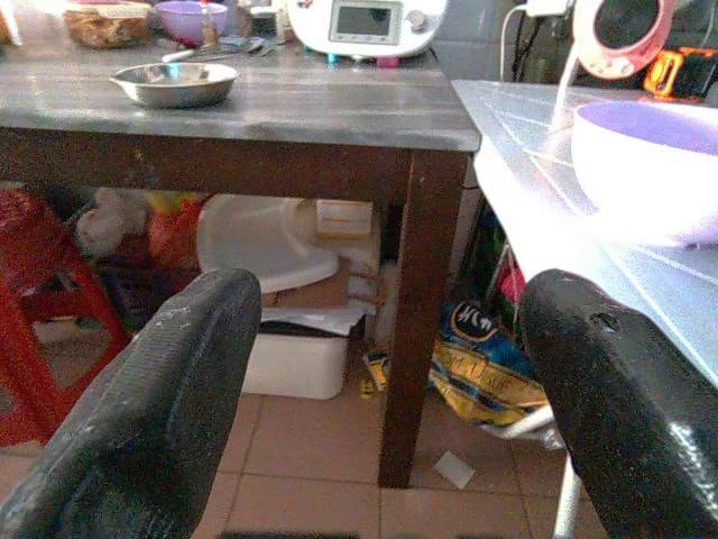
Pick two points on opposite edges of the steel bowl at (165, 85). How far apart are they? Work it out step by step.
True size ≈ 11.7 cm
Endpoints: (119, 85), (231, 85)
Size in pixels = 231 − 119 = 112 px
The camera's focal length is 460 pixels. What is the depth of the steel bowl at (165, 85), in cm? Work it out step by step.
Depth = focal length × true size / size in pixels = 460 × 11.7 / 112 = 48.1 cm
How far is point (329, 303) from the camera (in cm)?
92.7
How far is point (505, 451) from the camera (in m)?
0.94
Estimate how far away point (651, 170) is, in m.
0.24
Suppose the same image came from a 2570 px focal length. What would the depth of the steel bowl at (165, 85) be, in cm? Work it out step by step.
Depth = focal length × true size / size in pixels = 2570 × 11.7 / 112 = 268.5 cm
